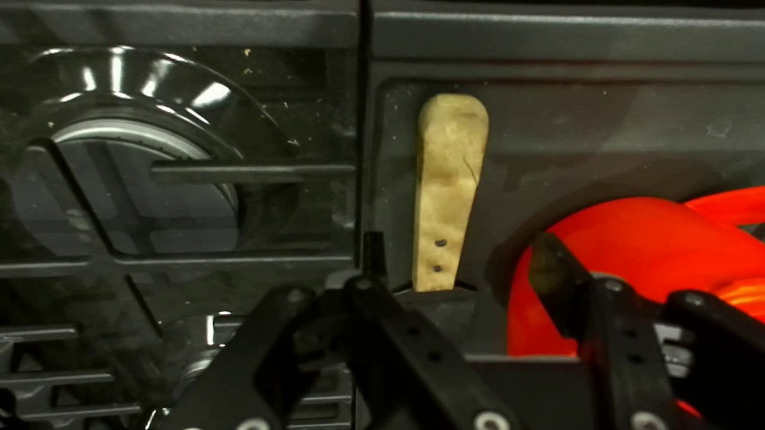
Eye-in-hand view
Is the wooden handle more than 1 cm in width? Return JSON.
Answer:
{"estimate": true}
